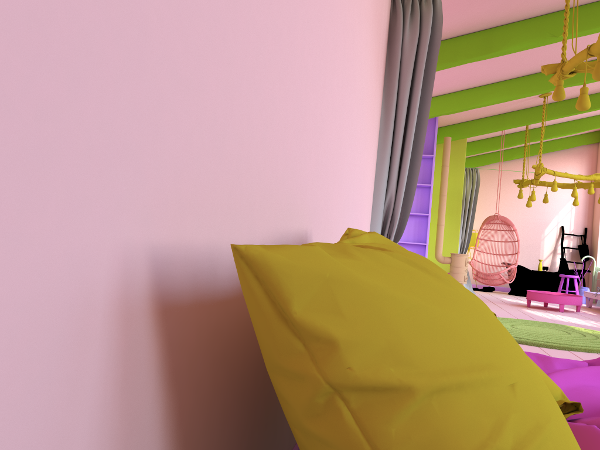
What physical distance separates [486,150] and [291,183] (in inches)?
422

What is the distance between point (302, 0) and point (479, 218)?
41.9 ft

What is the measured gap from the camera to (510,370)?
0.76 metres

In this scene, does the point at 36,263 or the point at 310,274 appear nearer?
the point at 36,263

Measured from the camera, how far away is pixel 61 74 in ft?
1.58

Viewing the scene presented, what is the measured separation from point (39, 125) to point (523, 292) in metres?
12.6

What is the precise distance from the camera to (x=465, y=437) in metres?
0.66

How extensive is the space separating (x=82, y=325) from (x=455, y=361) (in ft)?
1.54

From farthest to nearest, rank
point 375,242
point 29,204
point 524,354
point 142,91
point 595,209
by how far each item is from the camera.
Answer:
1. point 595,209
2. point 375,242
3. point 524,354
4. point 142,91
5. point 29,204

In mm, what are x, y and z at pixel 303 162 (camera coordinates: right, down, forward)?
(11, -196, 1488)

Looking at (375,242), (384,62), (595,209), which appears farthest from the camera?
(595,209)

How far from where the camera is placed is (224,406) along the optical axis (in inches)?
39.0

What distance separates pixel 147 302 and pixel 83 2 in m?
0.36

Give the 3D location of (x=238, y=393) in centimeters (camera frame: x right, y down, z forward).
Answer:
(-13, 33, 107)

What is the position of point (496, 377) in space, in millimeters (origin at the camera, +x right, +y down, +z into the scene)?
(273, 204, 723)

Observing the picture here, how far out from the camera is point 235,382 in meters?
1.04

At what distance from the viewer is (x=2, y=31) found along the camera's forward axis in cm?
41

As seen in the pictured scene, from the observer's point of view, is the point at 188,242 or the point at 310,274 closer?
the point at 310,274

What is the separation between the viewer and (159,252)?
0.69 m

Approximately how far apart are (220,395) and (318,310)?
1.39 feet

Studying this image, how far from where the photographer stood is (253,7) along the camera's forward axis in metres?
0.97

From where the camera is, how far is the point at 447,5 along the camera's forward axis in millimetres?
4753

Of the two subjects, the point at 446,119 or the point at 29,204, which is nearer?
the point at 29,204
